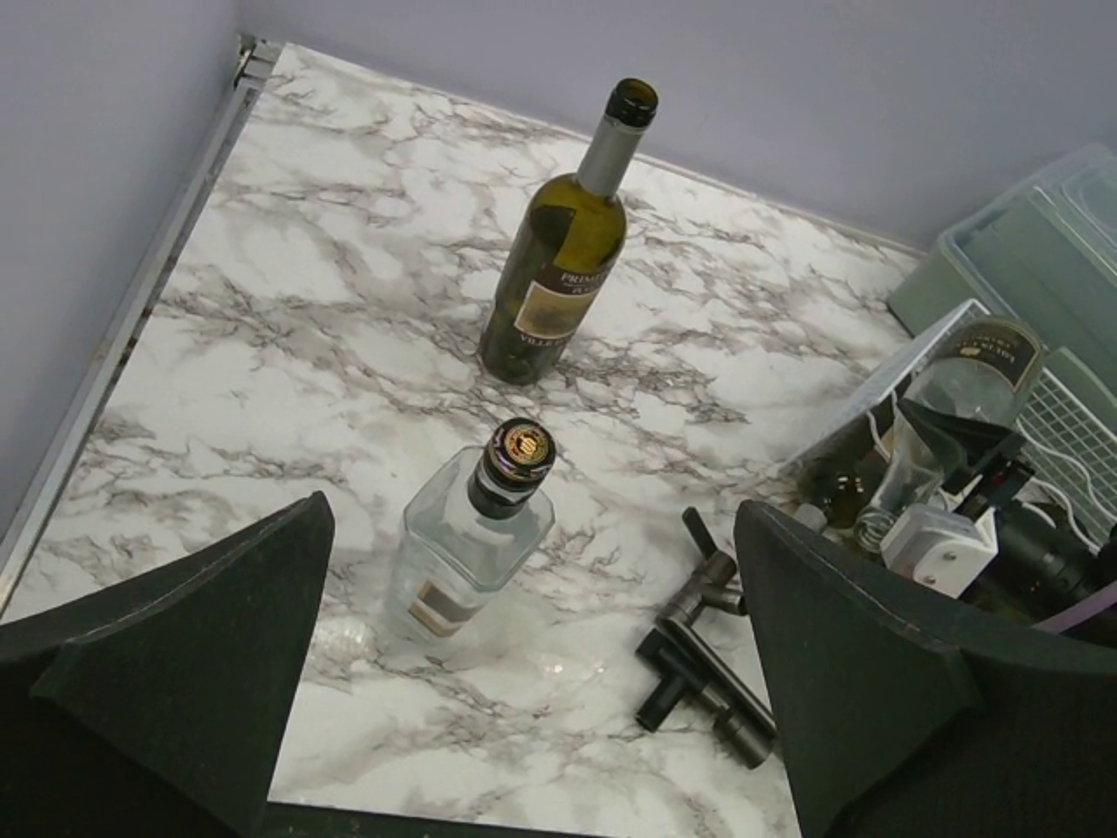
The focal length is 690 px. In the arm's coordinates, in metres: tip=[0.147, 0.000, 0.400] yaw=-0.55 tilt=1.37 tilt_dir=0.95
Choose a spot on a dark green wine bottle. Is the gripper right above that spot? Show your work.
Dark green wine bottle: pixel (568, 243)
Going straight down, the gripper lands at: (381, 703)
Gap right in the image ≈ 0.078 m
Gap up in the image ≈ 0.281 m
Image right, in the arm's axes = (cos(yaw), sin(yaw)) = (cos(-0.55), sin(-0.55)) = (0.853, -0.523)
Image up, in the arm's axes = (-sin(yaw), cos(yaw)) = (0.523, 0.853)
Move = gap right × image right + gap up × image up = 0.078 × (0.853, -0.523) + 0.281 × (0.523, 0.853) = (0.213, 0.199) m
Goal = tip + move = (0.147, 0.000) + (0.213, 0.199) = (0.360, 0.199) m
Length of the move = √(0.213² + 0.199²) = 0.291 m
Lined up (within 0.02 m)? 0.291 ≥ 0.02, so no
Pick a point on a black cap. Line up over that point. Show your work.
Black cap: pixel (634, 100)
Going straight down, the gripper lands at: (381, 703)
Gap right in the image ≈ 0.083 m
Gap up in the image ≈ 0.297 m
Image right, in the arm's axes = (cos(yaw), sin(yaw)) = (cos(-0.55), sin(-0.55)) = (0.853, -0.523)
Image up, in the arm's axes = (-sin(yaw), cos(yaw)) = (0.523, 0.853)
Move = gap right × image right + gap up × image up = 0.083 × (0.853, -0.523) + 0.297 × (0.523, 0.853) = (0.226, 0.210) m
Goal = tip + move = (0.147, 0.000) + (0.226, 0.210) = (0.373, 0.210) m
Length of the move = √(0.226² + 0.210²) = 0.309 m
Lined up before the move (within 0.02 m)? 0.309 ≥ 0.02, so no
